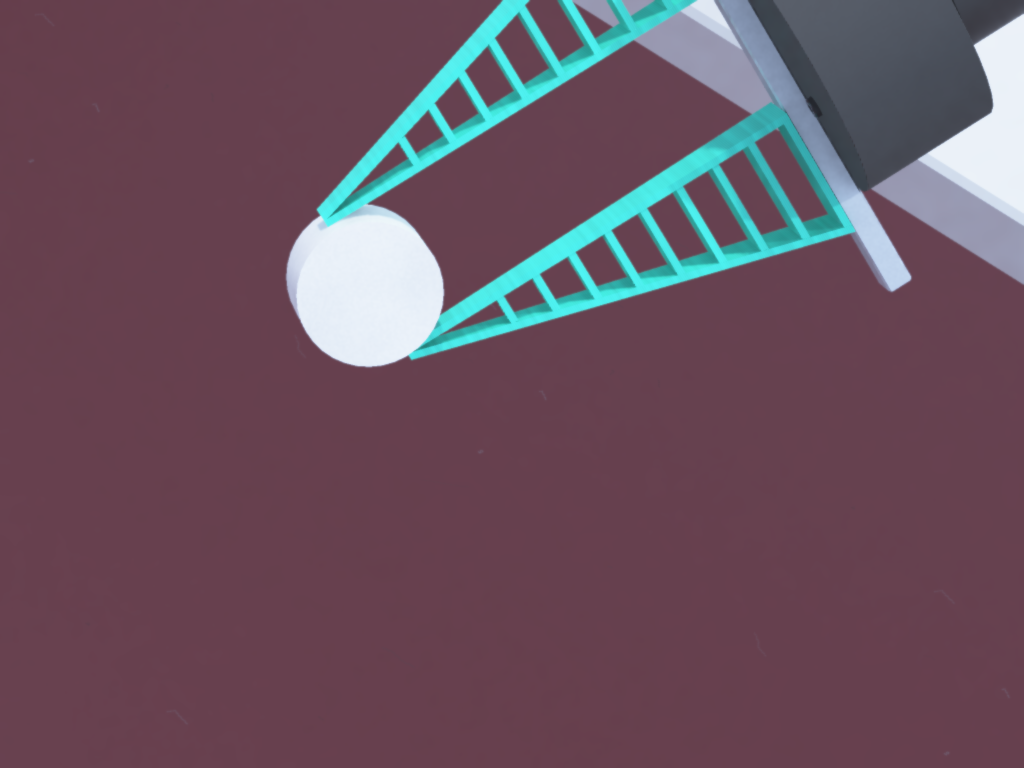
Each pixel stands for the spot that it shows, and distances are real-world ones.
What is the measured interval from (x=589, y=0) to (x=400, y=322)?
23.5cm

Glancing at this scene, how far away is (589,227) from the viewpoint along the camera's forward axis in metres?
0.894

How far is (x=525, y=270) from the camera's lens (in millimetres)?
892

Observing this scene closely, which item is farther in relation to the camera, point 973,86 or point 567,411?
point 567,411

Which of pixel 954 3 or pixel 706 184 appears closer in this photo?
pixel 954 3

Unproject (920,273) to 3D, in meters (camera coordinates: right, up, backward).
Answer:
(0.179, 0.048, -1.760)

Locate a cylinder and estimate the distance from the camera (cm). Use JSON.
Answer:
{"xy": [365, 286], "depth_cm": 87.9}

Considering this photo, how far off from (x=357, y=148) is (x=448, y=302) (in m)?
0.083

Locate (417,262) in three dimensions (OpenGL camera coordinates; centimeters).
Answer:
(-2.1, 2.7, -87.9)

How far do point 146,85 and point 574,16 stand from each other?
89.2 cm

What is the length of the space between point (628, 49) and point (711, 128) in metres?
0.052

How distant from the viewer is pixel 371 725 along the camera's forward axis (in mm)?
1639

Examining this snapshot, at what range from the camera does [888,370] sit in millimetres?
1738

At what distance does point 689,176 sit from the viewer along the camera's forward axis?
0.889 m

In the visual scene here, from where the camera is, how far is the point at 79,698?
162.8cm

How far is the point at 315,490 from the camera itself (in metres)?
1.680

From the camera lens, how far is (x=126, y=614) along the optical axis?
1646 mm

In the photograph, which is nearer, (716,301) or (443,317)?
(443,317)
